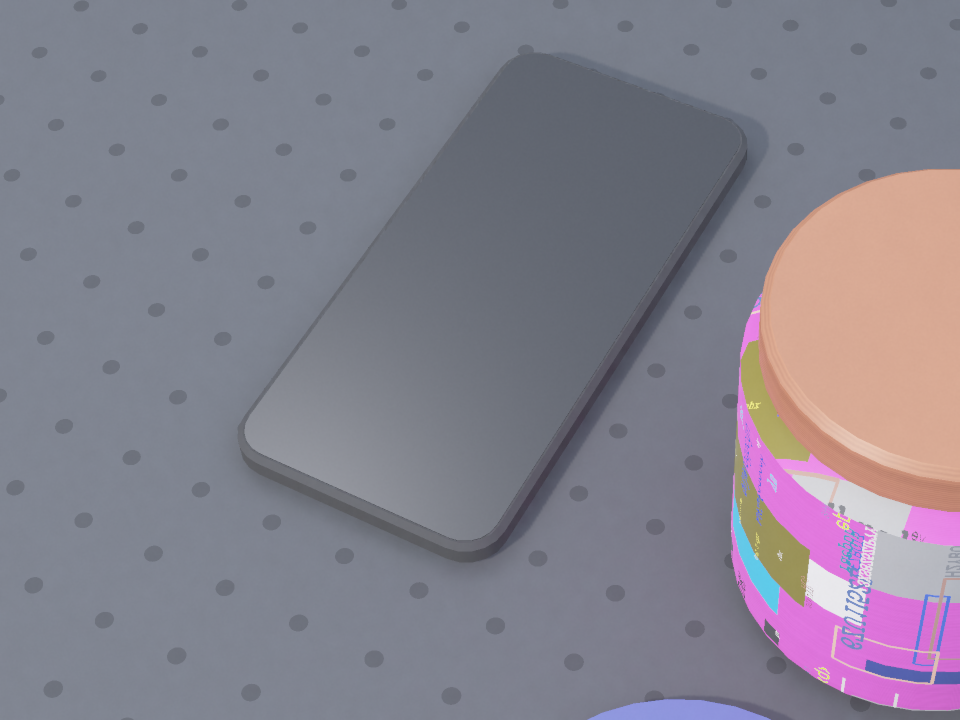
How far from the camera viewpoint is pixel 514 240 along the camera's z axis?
0.609 metres

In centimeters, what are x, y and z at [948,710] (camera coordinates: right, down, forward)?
(10.6, 7.9, 52.2)

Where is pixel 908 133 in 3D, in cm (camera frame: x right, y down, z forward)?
(11.8, -6.2, 63.4)

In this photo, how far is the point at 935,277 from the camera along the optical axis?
48.2 cm

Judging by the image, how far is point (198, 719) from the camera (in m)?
0.539

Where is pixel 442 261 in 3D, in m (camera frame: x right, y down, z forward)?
(-0.010, -0.026, 0.606)

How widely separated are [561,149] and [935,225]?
6.23 inches

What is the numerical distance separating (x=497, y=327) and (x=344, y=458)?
0.055 metres

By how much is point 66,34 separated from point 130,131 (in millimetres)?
45

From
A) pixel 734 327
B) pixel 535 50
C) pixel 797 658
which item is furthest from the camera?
pixel 535 50

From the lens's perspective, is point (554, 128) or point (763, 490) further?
point (554, 128)

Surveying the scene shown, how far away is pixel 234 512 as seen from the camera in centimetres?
57.2

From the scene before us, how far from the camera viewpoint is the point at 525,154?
626 millimetres

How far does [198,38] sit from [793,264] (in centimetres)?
24.8

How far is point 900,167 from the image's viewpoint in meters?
0.627

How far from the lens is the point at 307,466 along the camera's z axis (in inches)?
22.42

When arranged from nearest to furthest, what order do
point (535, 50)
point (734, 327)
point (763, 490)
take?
1. point (763, 490)
2. point (734, 327)
3. point (535, 50)

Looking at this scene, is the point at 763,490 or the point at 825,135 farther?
the point at 825,135

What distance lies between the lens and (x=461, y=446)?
570mm

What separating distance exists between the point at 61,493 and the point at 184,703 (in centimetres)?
7.0

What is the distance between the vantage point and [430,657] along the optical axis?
0.545 meters

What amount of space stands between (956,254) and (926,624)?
0.079 metres
